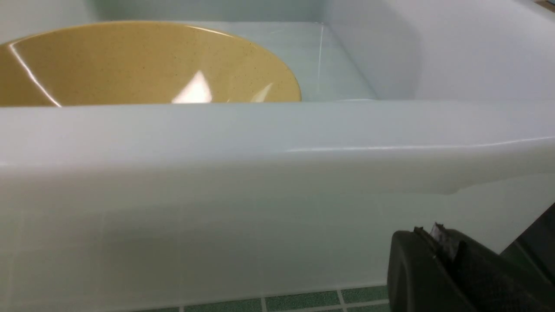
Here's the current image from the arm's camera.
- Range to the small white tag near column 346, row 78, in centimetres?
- Can't see any small white tag
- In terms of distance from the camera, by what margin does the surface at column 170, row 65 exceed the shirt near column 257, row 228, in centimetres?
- Shirt not visible
